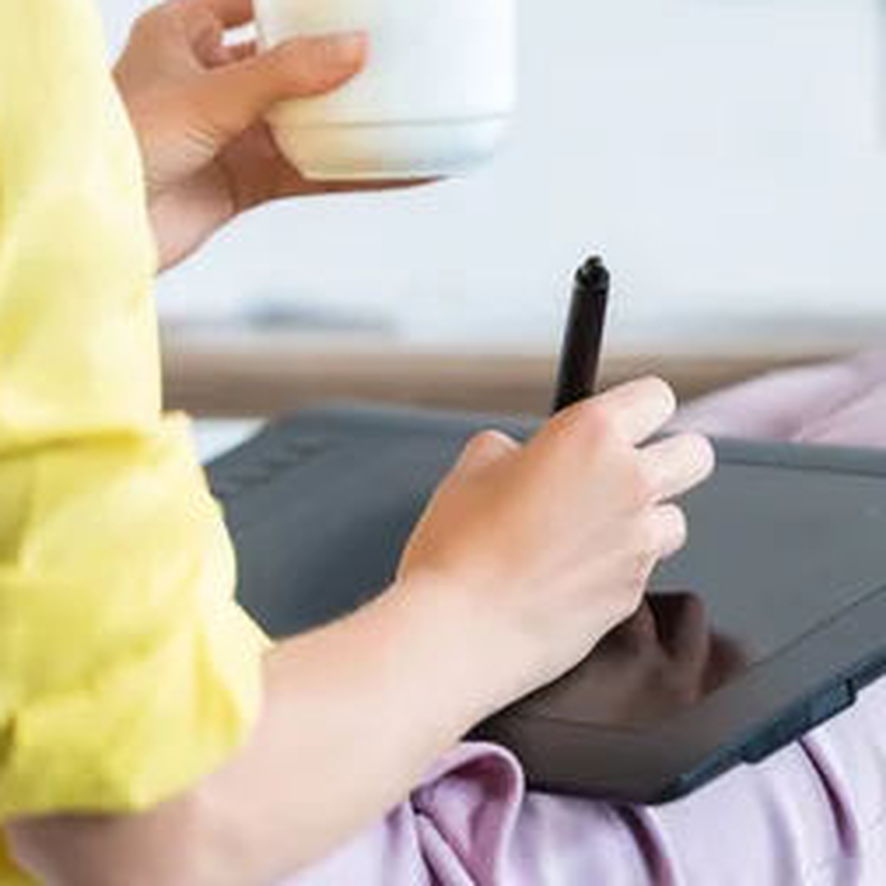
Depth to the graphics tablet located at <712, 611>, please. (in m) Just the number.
1.35
